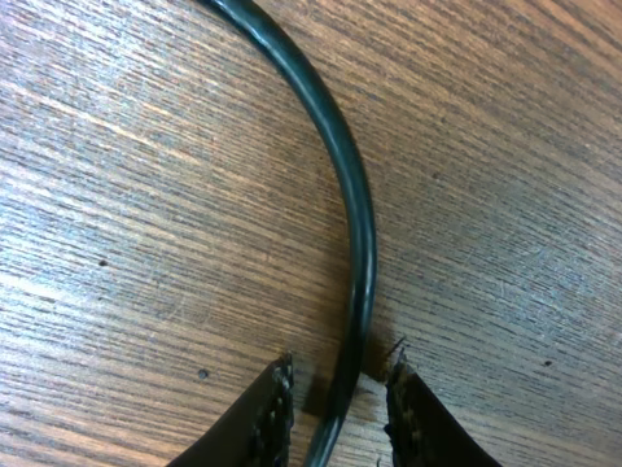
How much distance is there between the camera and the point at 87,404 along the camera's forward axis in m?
0.10

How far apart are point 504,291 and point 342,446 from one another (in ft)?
0.19

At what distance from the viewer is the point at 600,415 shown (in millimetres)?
110

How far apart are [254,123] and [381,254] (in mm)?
38

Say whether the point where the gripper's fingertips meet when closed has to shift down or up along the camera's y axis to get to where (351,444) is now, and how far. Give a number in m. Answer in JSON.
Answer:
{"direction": "down", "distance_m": 0.020}

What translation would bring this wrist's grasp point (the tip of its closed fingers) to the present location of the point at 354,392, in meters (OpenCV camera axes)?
(0.004, 0.004, 0.006)

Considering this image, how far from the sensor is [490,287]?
9.6 centimetres

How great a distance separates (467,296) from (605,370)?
1.92 inches

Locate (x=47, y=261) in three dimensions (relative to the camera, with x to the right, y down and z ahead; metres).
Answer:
(-0.052, 0.006, 0.087)

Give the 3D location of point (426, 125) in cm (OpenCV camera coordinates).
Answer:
(2.4, -2.2, 8.4)

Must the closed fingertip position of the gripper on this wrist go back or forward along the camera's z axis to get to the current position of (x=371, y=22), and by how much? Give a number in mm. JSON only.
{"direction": "back", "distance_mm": 17}

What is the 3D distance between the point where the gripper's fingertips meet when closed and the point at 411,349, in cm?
1.9

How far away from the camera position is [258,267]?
0.09 m

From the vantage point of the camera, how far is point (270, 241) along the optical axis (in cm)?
8.9

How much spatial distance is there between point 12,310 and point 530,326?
11.5 cm

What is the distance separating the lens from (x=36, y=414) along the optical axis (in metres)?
0.10

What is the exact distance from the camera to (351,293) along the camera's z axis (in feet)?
0.30

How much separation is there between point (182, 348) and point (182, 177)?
0.04m

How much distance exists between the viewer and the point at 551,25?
79mm

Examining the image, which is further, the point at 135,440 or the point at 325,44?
the point at 135,440

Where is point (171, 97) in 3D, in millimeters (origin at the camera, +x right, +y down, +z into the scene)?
(-25, -25, 79)

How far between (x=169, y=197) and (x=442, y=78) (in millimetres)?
59

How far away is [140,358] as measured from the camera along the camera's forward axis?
0.311 feet
